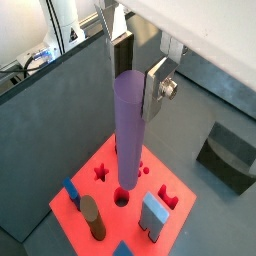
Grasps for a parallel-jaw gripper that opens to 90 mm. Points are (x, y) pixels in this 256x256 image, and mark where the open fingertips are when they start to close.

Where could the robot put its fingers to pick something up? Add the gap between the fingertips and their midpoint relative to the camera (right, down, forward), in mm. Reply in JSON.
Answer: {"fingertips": [[142, 233], [162, 197]], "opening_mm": 57, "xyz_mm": [46, 106, 257]}

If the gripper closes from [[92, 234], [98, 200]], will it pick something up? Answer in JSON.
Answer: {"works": true}

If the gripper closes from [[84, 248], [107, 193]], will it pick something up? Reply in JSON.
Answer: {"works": true}

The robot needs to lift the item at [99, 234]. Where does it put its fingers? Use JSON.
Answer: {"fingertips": [[79, 225], [104, 207]]}

